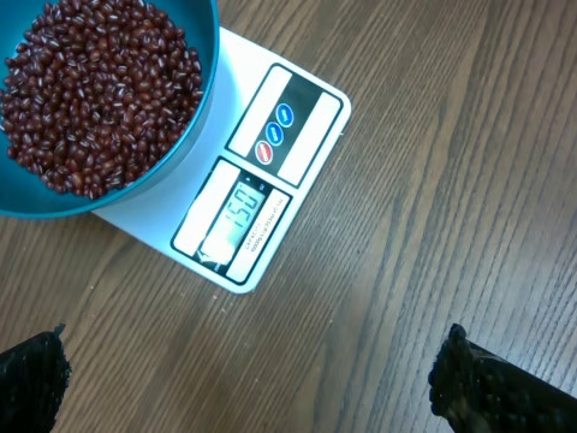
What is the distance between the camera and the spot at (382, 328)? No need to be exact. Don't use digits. Twenty-six centimetres.
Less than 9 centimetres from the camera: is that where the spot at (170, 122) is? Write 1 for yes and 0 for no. 0
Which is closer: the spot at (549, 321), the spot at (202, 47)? The spot at (202, 47).
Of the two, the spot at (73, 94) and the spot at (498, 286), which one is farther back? The spot at (498, 286).
